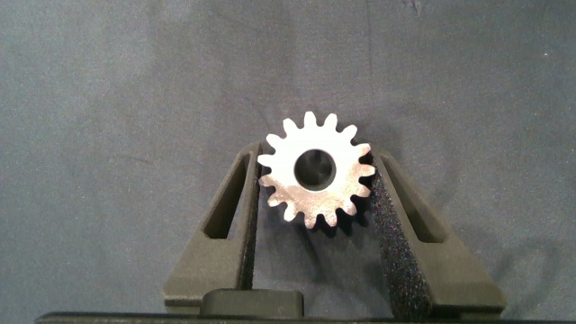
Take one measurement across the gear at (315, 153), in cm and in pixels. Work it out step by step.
Real span: about 3.9 cm
Edge pixels: (312, 112), (320, 213)
Apparent span = sqrt((320 - 312)^2 + (213 - 112)^2) = 101 px
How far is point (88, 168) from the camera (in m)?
0.14
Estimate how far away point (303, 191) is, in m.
0.11
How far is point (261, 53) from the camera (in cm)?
13.1
